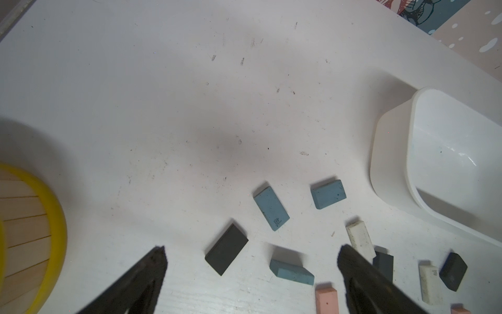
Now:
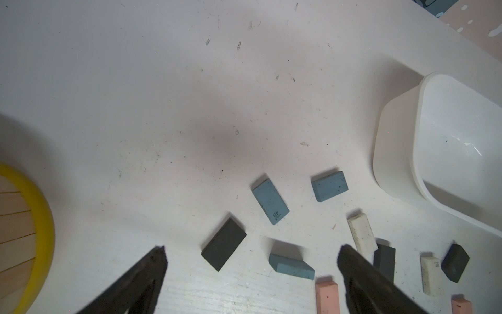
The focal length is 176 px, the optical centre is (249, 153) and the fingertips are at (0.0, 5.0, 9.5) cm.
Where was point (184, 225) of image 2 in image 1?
[189, 230]
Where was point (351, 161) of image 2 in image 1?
[349, 170]
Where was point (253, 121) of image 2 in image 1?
[255, 132]
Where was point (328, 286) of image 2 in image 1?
[327, 292]
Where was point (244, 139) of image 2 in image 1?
[246, 148]
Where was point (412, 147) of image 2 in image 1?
[405, 157]
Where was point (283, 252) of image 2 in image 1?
[283, 258]
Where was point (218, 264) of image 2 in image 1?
[220, 269]
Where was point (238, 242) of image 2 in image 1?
[240, 248]
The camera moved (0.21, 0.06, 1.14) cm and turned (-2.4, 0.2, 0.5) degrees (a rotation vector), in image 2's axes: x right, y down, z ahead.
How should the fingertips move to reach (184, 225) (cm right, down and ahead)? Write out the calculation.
Match in image 1: (189, 230)
Lens distortion: small
Without the rotation = (189, 230) rotated by (2.4, -0.2, -0.5) degrees = (190, 222)
Parallax in x = 190 - 184 = 6 px, too small to triangulate
Depth by eye: about 18.8 cm
Right of the camera: about -6.9 cm
Down from the camera: about 7.2 cm
Offset = (right, down, depth) - fingertips = (-6.9, 7.2, 18.8) - (0.0, 5.0, 9.5) = (-6.9, 2.2, 9.3) cm
Between the fingers? no
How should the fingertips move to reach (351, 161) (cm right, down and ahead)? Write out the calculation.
Match in image 1: (349, 170)
Lens distortion: small
Without the rotation = (349, 170) rotated by (2.4, -0.2, -0.5) degrees = (348, 162)
Parallax in x = 348 - 351 = -3 px, too small to triangulate
Depth by eye: about 24.8 cm
Right of the camera = (x - centre x) * depth / focal length = (351 - 249) * 24.8 / 176 = 14.4 cm
Down from the camera = (y - centre y) * depth / focal length = (161 - 153) * 24.8 / 176 = 1.1 cm
Offset = (right, down, depth) - fingertips = (14.4, 1.1, 24.8) - (0.0, 5.0, 9.5) = (14.4, -3.9, 15.3) cm
Between the fingers? no
